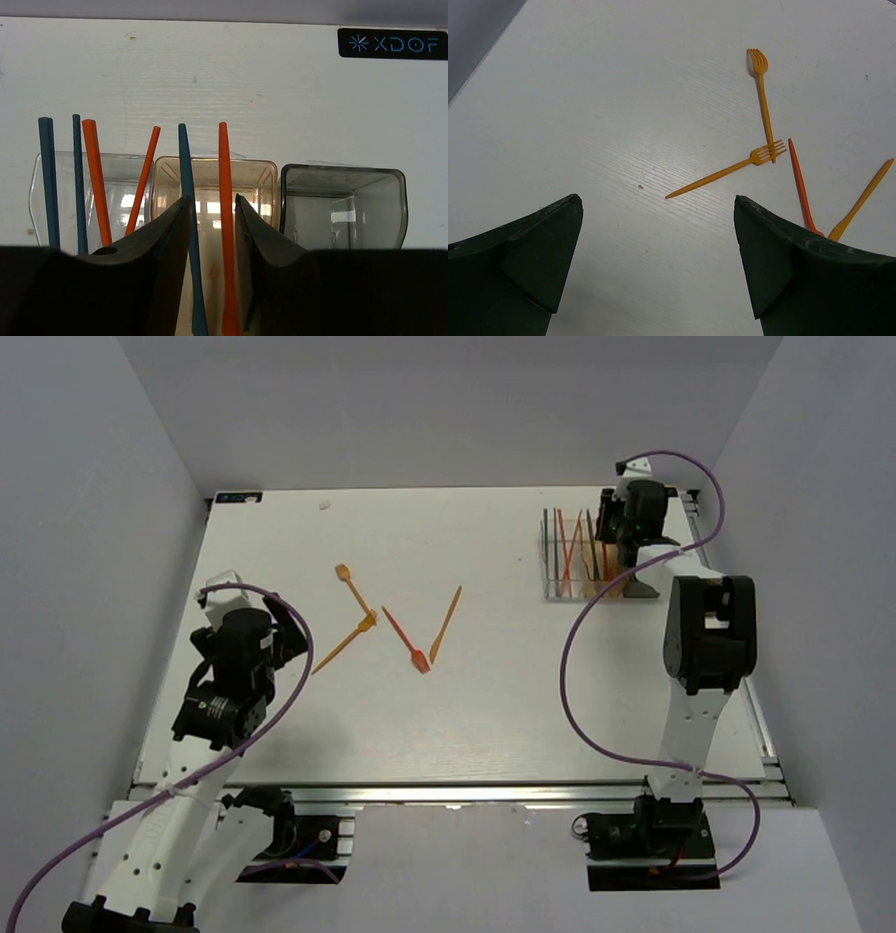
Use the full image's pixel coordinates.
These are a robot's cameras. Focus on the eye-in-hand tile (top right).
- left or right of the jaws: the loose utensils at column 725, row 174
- right
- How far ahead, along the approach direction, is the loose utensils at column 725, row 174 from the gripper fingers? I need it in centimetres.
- 14.8 cm
